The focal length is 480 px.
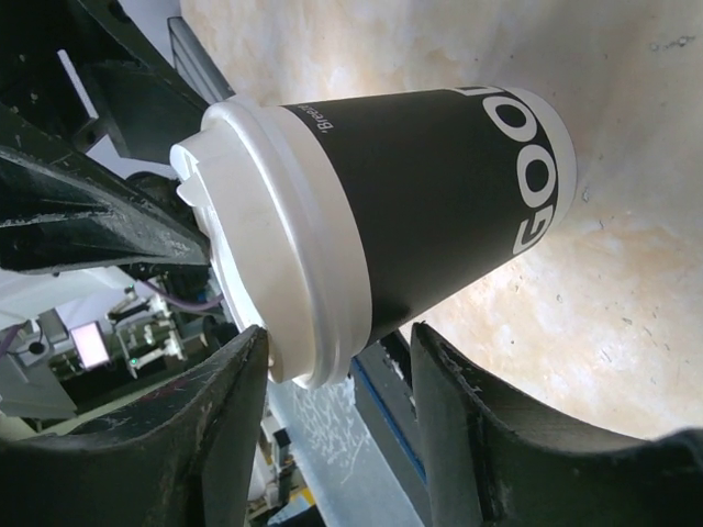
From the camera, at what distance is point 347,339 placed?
0.387 ft

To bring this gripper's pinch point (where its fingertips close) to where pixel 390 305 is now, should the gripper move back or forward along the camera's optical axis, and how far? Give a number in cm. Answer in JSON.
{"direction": "back", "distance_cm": 2.5}

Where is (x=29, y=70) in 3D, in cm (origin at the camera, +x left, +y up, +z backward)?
(12.2, 7.3, -17.9)

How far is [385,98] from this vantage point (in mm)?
146

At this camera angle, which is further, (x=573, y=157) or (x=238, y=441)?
(x=573, y=157)

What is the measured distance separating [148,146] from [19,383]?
74.2 cm

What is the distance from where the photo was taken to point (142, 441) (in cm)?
6.2

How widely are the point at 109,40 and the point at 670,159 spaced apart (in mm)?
196

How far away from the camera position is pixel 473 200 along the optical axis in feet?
0.439

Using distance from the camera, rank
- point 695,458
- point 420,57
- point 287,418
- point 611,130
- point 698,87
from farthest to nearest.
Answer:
point 287,418, point 420,57, point 611,130, point 698,87, point 695,458

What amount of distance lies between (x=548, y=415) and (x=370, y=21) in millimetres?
219

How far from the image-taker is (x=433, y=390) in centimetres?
11.9

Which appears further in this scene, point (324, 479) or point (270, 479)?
point (270, 479)

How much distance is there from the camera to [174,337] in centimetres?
344.9

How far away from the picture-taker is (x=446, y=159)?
5.20 inches

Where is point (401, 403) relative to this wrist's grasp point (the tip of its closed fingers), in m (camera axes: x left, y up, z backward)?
(-0.042, -0.086, -0.215)

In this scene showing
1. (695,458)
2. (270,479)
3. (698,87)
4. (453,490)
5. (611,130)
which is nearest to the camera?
(695,458)

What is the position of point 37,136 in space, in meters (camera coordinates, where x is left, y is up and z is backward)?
(0.097, 0.039, -0.146)

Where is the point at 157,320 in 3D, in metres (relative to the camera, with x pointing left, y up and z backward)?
(1.348, -0.394, -3.297)

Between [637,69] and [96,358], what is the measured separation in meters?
4.053

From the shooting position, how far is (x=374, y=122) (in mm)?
130

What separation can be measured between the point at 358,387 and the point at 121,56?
318mm

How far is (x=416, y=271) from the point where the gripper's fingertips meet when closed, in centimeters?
3.7

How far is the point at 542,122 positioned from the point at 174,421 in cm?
14.3

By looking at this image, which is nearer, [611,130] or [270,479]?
[611,130]

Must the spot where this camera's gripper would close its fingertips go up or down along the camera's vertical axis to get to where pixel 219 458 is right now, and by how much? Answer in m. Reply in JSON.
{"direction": "down", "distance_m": 0.017}

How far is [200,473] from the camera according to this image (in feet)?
0.268
